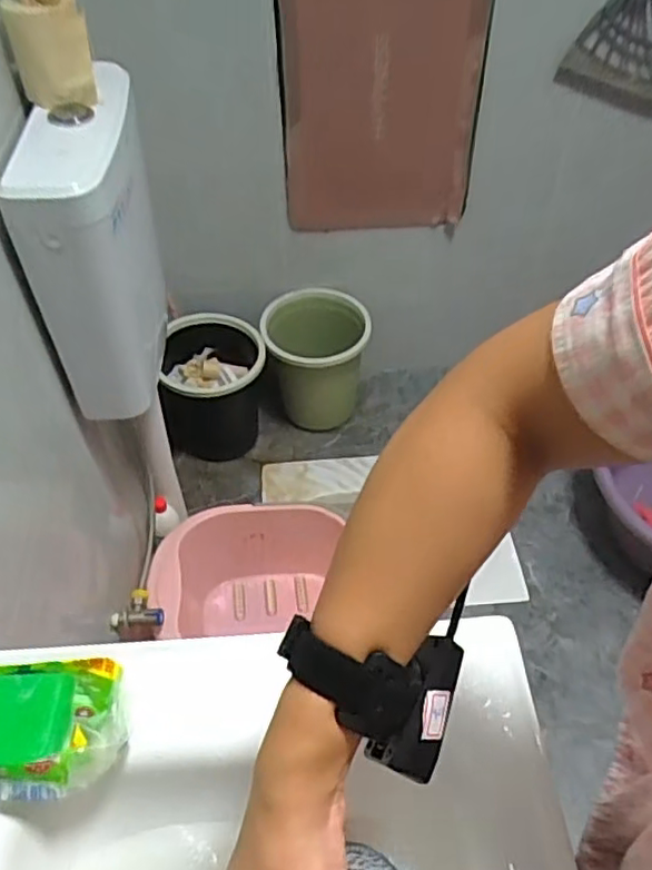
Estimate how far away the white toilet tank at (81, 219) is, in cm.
101.4
